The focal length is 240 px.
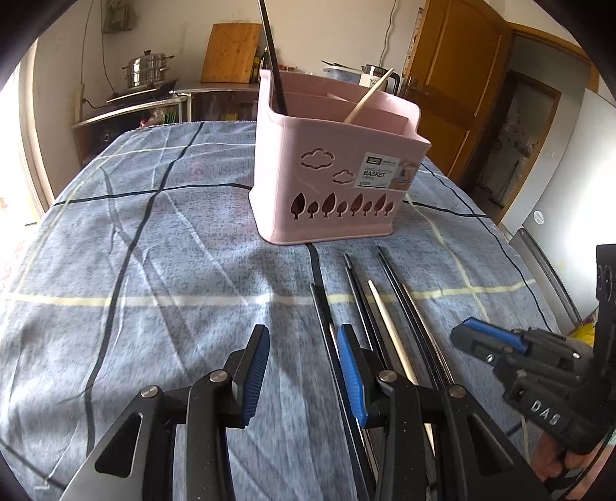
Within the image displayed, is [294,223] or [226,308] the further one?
[294,223]

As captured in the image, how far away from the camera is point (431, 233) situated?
26.3cm

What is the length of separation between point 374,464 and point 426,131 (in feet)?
5.503

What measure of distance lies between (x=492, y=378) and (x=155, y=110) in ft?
4.875

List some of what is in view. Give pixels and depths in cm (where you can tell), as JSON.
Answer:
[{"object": "steel pot", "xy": [148, 71]}, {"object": "blue checked tablecloth", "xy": [173, 270], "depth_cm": 16.4}, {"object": "pink utensil basket", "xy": [338, 173], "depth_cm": 17.4}, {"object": "wooden cutting board", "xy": [231, 52]}, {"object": "black chopstick", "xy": [273, 58]}, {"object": "grey fridge", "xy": [569, 185]}]

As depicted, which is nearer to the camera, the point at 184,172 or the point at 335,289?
the point at 335,289

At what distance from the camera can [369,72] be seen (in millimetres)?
860

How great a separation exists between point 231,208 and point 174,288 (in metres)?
0.106

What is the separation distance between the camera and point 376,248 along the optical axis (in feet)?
0.732

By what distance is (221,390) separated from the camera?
69 mm

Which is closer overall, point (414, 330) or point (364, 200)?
point (414, 330)

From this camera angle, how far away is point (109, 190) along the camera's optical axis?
21.7 cm

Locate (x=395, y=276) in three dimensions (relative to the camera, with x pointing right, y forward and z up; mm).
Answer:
(81, 202, -6)

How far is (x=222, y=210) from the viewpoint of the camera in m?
0.221

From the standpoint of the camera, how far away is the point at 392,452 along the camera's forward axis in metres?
0.044

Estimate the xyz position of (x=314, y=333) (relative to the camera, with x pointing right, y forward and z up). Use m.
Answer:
(0.006, 0.155, -0.042)

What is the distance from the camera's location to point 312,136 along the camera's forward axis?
0.463 feet

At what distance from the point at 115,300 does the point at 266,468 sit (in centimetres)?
15.4
